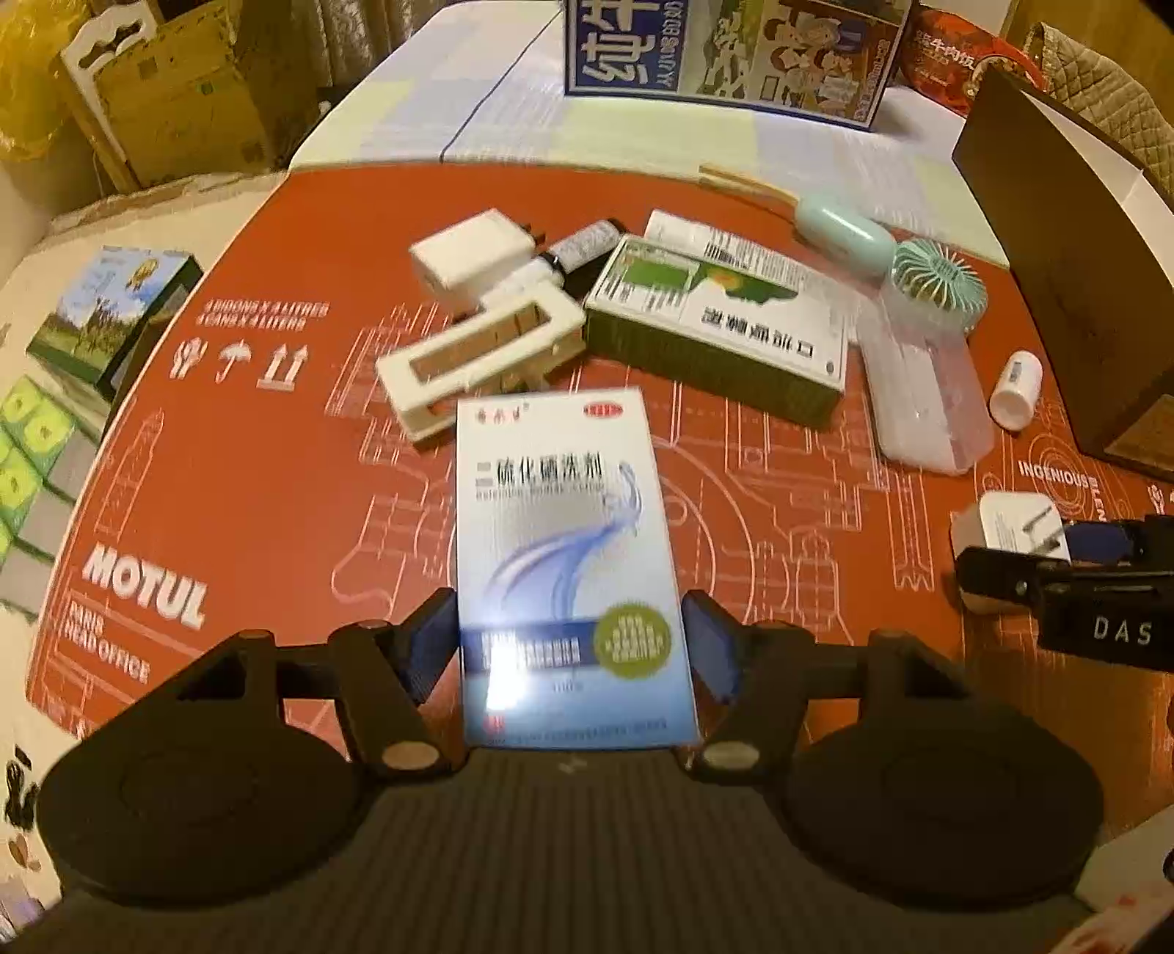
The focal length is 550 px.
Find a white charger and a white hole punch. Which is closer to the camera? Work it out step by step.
White charger: pixel (458, 263), depth ≈ 24.0 cm
White hole punch: pixel (507, 349), depth ≈ 20.9 cm
Comparison: 20.9 < 24.0
Closer to the camera: white hole punch
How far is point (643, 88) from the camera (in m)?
0.364
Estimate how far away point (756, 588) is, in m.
0.194
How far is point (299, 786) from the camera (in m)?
0.050
